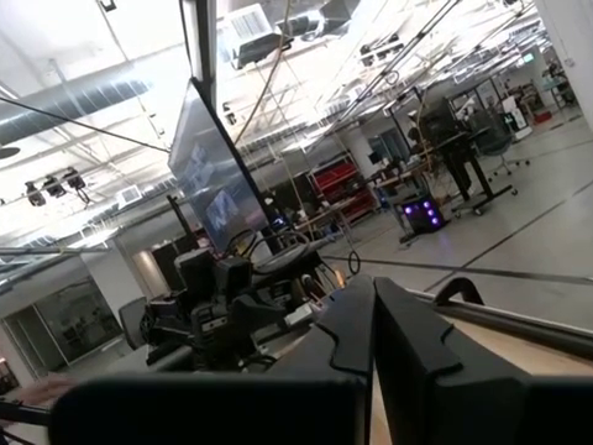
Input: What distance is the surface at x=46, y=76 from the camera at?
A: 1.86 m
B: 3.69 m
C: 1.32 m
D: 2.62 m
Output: B
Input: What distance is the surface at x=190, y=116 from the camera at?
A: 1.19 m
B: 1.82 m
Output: A
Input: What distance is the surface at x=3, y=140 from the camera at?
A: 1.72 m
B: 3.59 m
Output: B
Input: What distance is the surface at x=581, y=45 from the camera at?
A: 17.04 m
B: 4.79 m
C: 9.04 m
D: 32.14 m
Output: B
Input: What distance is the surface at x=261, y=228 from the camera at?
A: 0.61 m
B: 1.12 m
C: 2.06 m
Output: B
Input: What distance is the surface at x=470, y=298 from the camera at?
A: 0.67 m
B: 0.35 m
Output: A
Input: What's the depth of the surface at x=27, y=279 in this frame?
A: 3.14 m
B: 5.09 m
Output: B
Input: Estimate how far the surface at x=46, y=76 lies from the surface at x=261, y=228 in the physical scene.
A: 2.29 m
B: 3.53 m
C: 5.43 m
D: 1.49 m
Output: B
